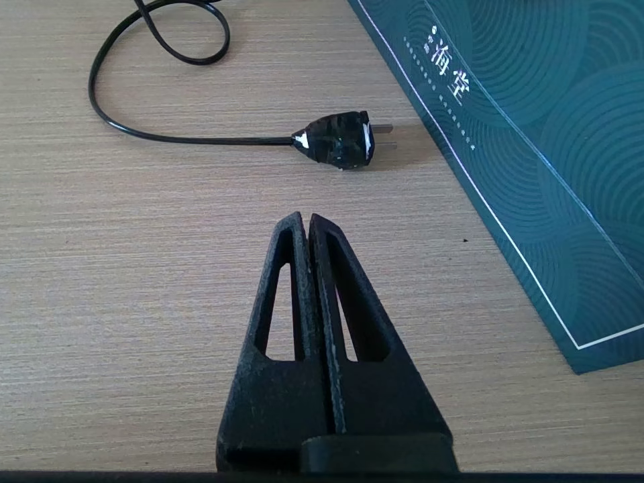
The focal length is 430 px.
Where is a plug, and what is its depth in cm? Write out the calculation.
Position in the image: (335, 141)
Opposite edges: (338, 114), (348, 168)
Apparent size = √((348 - 338)² + (168 - 114)²) = 55 px
True size ≈ 2.9 cm
Depth = focal length · true size / apparent size = 430 · 2.9 / 55 = 22.7 cm
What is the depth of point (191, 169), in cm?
24.1
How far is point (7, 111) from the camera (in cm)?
25.1
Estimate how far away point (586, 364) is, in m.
0.200
